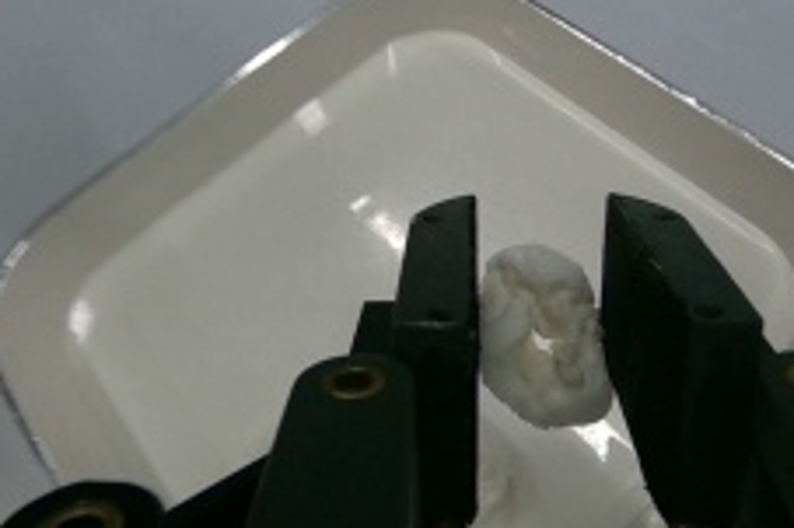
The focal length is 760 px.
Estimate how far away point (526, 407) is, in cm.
8.9
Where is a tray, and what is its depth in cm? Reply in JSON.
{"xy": [183, 288], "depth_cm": 18.6}
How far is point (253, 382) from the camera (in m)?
0.169
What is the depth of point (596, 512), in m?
0.141
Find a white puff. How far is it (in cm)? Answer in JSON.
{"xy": [543, 368], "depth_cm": 8.8}
